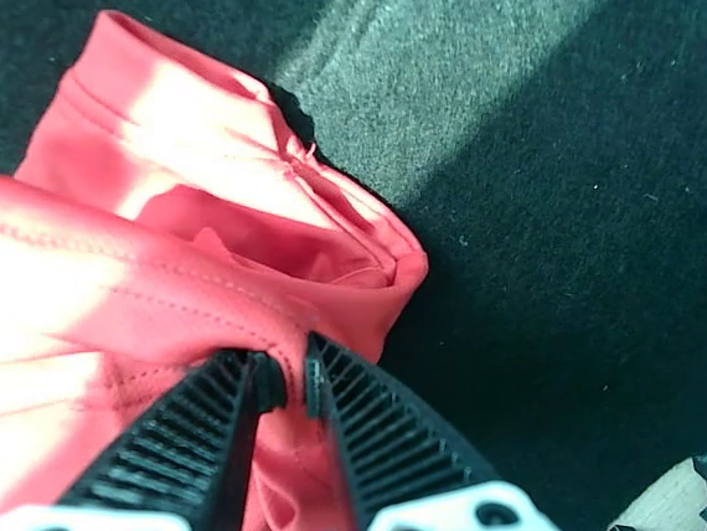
The spot at pixel [246, 331] or the spot at pixel [135, 82], farther from camera?
=> The spot at pixel [135, 82]
